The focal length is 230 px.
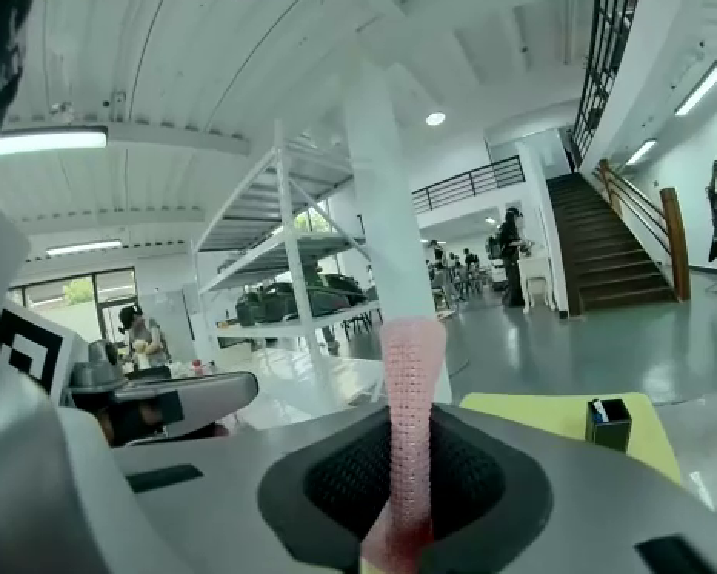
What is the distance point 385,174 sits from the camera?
1224 millimetres

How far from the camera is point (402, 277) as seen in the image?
1.232 metres

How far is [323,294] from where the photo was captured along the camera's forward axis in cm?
128.4

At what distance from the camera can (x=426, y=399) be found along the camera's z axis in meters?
0.089

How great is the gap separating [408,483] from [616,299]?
10.484ft

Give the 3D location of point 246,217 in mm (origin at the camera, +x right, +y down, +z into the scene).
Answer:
(-894, -539, 1805)

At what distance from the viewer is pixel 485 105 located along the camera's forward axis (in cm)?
419.0

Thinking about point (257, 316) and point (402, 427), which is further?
point (257, 316)

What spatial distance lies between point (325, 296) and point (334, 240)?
30.9 cm

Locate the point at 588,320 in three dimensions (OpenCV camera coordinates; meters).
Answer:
(2.327, 0.357, 1.661)

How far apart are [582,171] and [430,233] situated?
14.246ft

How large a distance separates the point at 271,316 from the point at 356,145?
1.243m

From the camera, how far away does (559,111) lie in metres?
3.335

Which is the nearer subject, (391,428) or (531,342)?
(391,428)

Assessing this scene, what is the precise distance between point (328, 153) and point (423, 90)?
4502 millimetres

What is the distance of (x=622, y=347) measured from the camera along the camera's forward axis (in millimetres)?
1040

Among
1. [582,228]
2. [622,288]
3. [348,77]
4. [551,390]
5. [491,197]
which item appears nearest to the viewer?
[551,390]

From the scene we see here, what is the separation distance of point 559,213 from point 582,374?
6.243 ft

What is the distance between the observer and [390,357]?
0.326ft

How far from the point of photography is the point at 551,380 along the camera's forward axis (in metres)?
1.145

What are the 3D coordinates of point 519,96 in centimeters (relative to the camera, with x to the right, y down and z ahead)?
(343.8, -452.4, 365.7)

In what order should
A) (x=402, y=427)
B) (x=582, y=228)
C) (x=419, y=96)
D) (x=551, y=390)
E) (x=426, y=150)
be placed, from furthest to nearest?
(x=426, y=150) → (x=419, y=96) → (x=582, y=228) → (x=551, y=390) → (x=402, y=427)

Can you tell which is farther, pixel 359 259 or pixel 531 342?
pixel 359 259
